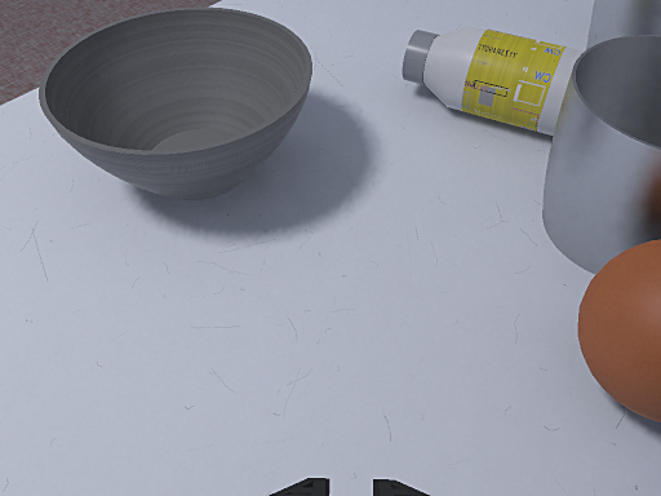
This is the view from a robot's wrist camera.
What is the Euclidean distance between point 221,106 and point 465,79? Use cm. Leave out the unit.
14.0
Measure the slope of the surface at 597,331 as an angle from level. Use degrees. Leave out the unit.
79
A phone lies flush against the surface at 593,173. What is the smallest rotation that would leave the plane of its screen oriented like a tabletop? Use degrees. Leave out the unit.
88
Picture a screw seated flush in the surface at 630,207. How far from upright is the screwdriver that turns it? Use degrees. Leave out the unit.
87
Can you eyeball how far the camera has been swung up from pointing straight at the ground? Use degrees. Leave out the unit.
42
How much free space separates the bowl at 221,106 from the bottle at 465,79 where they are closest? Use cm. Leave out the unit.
7.1
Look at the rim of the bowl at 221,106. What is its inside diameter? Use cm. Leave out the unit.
12.4
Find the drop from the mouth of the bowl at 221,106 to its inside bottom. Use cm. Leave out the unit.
5.6
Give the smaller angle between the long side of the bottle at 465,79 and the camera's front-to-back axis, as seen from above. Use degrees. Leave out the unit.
63
